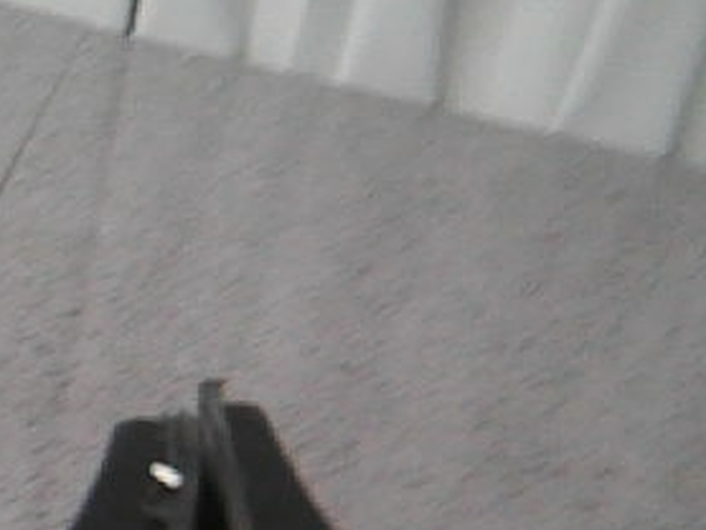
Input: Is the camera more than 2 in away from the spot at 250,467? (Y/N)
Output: Y.
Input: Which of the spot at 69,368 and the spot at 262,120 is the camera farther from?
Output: The spot at 262,120.
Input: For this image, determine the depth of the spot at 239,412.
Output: 4.5 in.
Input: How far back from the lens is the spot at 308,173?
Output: 24.9 in.
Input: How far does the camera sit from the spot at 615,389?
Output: 21.2 in.
